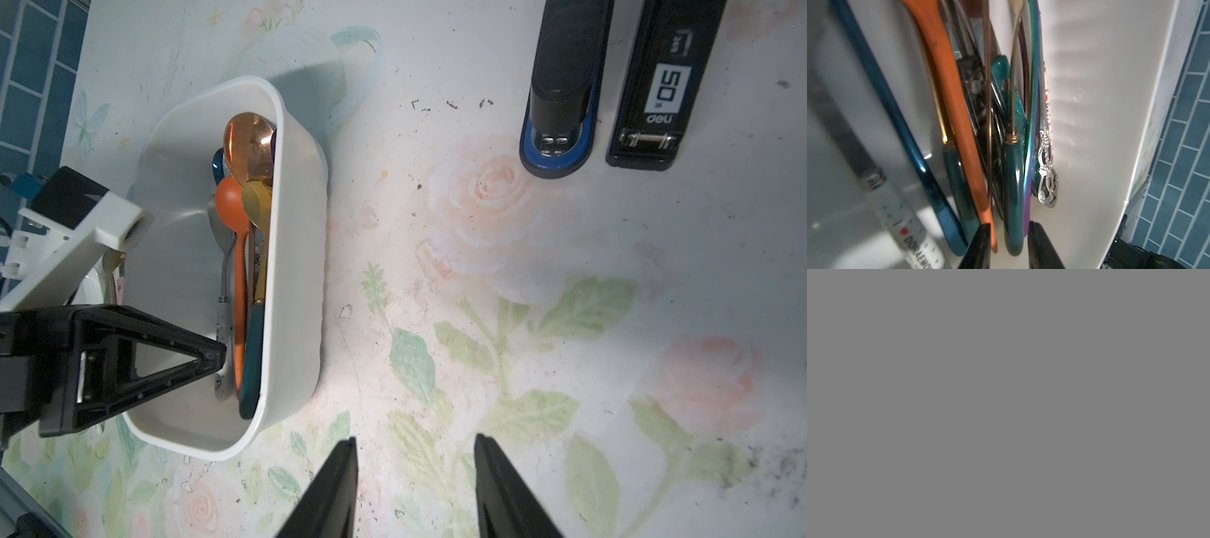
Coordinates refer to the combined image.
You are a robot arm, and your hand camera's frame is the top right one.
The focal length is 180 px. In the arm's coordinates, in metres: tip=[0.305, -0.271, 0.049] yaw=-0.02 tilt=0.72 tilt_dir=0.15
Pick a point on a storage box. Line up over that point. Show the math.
Storage box: pixel (1106, 89)
Going straight down, the gripper lands at: (1000, 214)
Error right in the image ≈ 0.071 m
Error up in the image ≈ 0.057 m
Image right, in the arm's axes = (cos(yaw), sin(yaw)) = (cos(-0.02), sin(-0.02)) = (1.000, -0.020)
Image up, in the arm's axes = (-sin(yaw), cos(yaw)) = (0.020, 1.000)
Move = error right * image right + error up * image up = 0.071 * (1.000, -0.020) + 0.057 * (0.020, 1.000) = (0.072, 0.056) m
New position = tip + move = (0.305, -0.271) + (0.072, 0.056) = (0.377, -0.215) m
Length of the move = sqrt(0.072^2 + 0.056^2) = 0.091 m
Lined up already (within 0.02 m)? 0.091 >= 0.02, so no
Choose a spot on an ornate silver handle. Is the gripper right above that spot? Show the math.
Ornate silver handle: pixel (1046, 174)
Going straight down, the gripper lands at: (1000, 214)
Error right in the image ≈ 0.050 m
Error up in the image ≈ -0.003 m
Image right, in the arm's axes = (cos(yaw), sin(yaw)) = (cos(-0.02), sin(-0.02)) = (1.000, -0.020)
Image up, in the arm's axes = (-sin(yaw), cos(yaw)) = (0.020, 1.000)
Move = error right * image right + error up * image up = 0.050 * (1.000, -0.020) + (-0.003) * (0.020, 1.000) = (0.050, -0.004) m
New position = tip + move = (0.305, -0.271) + (0.050, -0.004) = (0.355, -0.275) m
Length of the move = sqrt(0.050^2 + (-0.004)^2) = 0.050 m
Lined up (within 0.02 m)? 0.050 >= 0.02, so no
